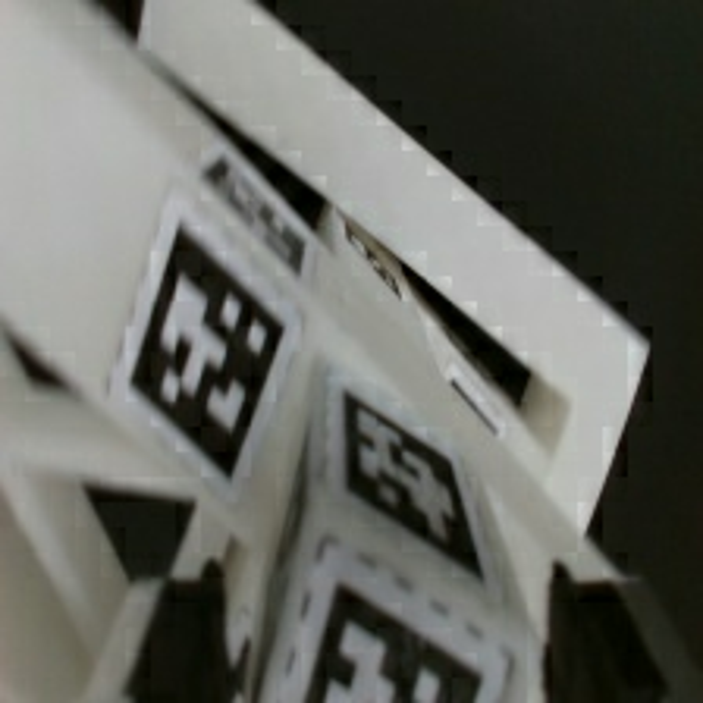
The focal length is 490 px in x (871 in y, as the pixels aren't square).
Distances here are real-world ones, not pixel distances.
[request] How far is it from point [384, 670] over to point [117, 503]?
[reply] 17.0 centimeters
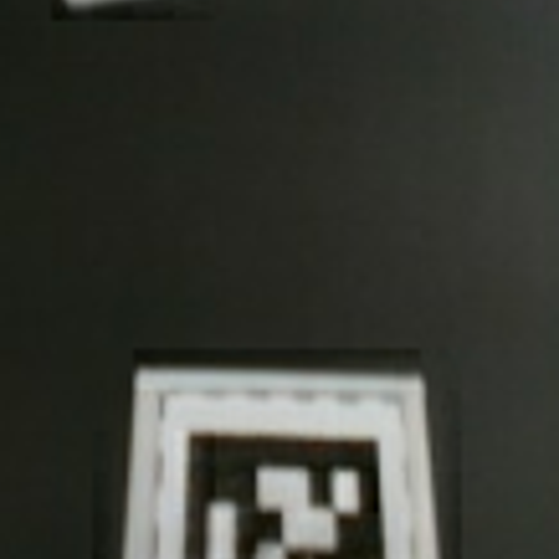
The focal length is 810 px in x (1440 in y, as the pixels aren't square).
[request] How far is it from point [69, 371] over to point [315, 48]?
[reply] 6.4 centimeters
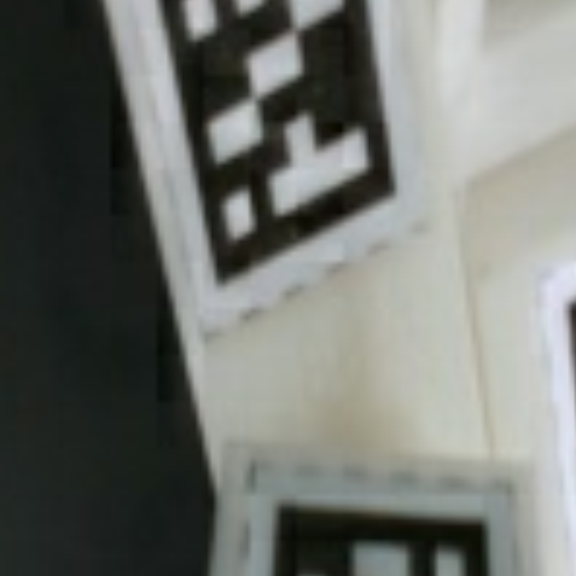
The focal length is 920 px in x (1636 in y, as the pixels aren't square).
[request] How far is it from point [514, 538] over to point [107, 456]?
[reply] 15.1 centimeters
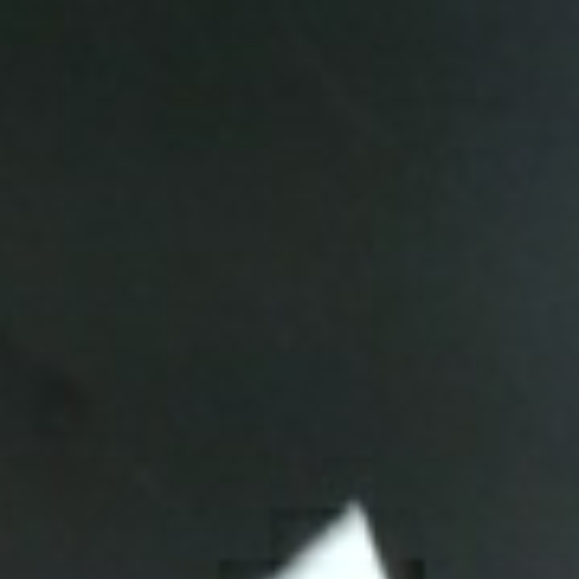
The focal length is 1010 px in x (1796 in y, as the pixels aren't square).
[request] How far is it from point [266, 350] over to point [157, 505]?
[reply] 1.8 centimeters
